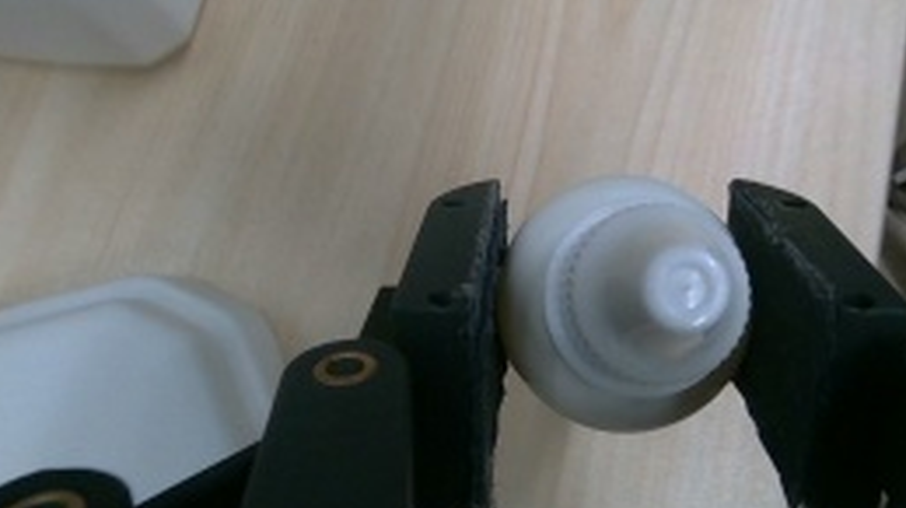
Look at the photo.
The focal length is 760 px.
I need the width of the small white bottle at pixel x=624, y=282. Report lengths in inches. 1.1 in
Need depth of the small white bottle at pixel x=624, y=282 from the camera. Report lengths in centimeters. 8.0 cm
